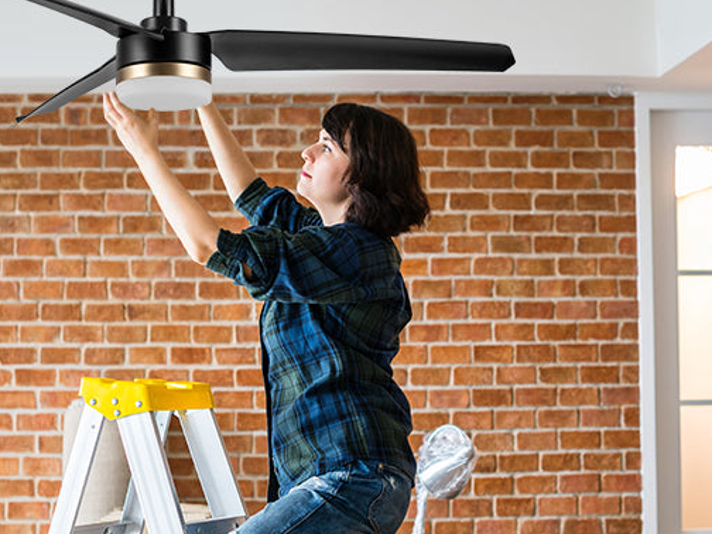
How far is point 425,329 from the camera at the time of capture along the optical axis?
11.2ft

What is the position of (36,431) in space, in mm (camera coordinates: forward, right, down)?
(3244, -1054, 543)

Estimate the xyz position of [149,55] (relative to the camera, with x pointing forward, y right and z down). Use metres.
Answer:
(1.42, -0.30, -0.30)

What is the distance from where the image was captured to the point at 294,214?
2002 mm

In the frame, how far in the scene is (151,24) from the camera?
145cm

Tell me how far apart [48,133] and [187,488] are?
127 cm

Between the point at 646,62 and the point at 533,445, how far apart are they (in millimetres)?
1300

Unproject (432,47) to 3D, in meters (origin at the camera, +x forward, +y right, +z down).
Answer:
(1.56, 0.12, -0.34)

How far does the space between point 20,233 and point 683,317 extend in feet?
7.52

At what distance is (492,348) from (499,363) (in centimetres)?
6

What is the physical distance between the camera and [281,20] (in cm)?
309

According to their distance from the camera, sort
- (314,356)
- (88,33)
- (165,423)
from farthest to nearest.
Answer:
1. (88,33)
2. (165,423)
3. (314,356)

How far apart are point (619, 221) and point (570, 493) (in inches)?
37.1

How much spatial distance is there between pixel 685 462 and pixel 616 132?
1.17 m

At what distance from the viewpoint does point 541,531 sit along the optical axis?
3402 mm

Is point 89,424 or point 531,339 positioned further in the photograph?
point 531,339

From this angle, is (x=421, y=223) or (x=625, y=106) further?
(x=625, y=106)

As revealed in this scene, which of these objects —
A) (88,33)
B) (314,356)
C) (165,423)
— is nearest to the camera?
(314,356)

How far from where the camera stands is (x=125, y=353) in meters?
3.30

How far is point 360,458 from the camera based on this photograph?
1.63 m

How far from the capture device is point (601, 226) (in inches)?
138

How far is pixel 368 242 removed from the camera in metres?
1.72
